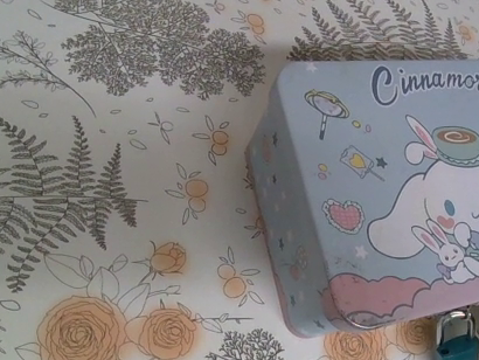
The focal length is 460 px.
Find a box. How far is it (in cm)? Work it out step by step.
Location: (422, 188)
Edges: (396, 60), (454, 307)
Apparent span = sqrt((454 - 396)^2 + (307 - 60)^2) = 254 px
Actual span ≈ 12.8 cm
Distance from the camera = focal length * actual span / apparent span = 460 * 12.8 / 254 = 23.2 cm
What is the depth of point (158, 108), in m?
0.269
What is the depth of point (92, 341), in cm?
22.2
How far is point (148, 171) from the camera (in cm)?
25.6
